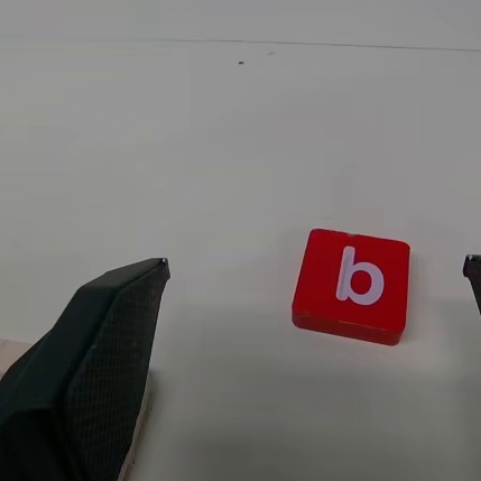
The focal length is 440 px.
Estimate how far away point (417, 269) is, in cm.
14.0
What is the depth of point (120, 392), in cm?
7.3
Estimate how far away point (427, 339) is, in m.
0.125
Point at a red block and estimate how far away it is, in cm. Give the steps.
Location: (351, 292)
Edges: (299, 275), (407, 295)
Apparent size = sqrt((407 - 299)**2 + (295 - 275)**2) = 110 px
True size ~ 3.1 cm
Depth = focal length * true size / apparent size = 440 * 3.1 / 110 = 12.4 cm
